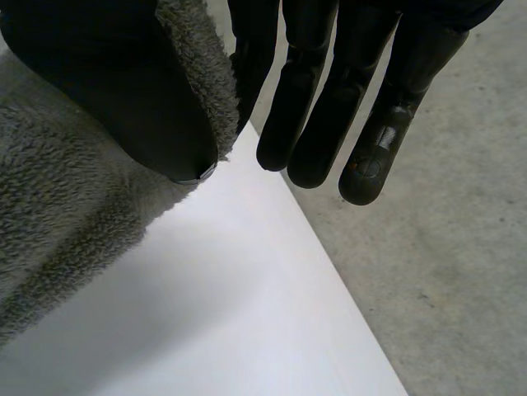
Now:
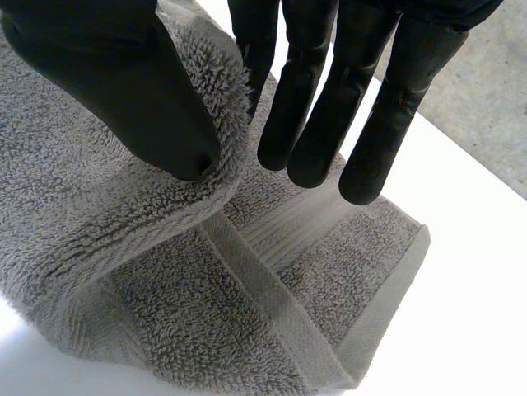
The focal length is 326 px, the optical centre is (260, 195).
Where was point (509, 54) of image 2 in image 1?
[416, 238]
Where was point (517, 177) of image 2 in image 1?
[400, 357]
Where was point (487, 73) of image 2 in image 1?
[395, 246]
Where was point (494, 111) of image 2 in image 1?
[394, 285]
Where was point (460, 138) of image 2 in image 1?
[360, 297]
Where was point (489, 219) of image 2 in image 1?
out of view
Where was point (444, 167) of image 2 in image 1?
[323, 336]
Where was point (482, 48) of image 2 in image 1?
[397, 223]
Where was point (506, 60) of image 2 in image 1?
[413, 243]
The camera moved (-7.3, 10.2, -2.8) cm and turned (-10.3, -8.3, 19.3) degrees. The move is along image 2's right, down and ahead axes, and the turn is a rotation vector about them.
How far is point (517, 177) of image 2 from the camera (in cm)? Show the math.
Same point in image 1: (400, 357)
Lens distortion: small
With the camera's turn undone = (400, 357) rotated by (10.3, 8.3, -19.3) degrees = (488, 238)
Parallax in y = 238 - 177 = 61 px
Pixels from centre = 238 - 195 = 43 px
Depth = (focal length * move down - pixels from centre * move ahead) / parallax = (326 * 10.2 - 43 * (-2.8)) / 61 = (3325.2 - (-120.4)) / 61 = 3445.6 / 61 = 56.5 cm
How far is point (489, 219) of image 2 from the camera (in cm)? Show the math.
Same point in image 1: out of view, so can't triangulate
Estimated depth ≈ 40.8 cm
